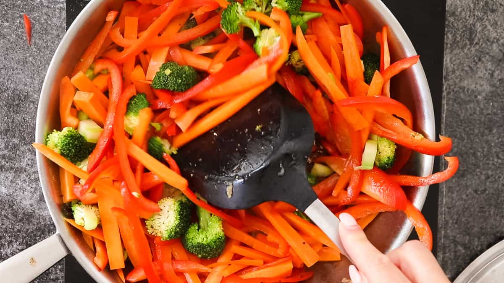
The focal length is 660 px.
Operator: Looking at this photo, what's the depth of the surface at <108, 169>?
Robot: 0.459 m
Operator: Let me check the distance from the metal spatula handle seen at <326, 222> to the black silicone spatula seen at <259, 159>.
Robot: 0.063 m
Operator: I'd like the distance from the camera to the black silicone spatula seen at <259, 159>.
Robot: 0.454 m
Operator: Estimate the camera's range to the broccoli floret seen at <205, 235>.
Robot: 0.477 m
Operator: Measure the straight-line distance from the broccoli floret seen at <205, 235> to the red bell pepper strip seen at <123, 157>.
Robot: 0.083 m
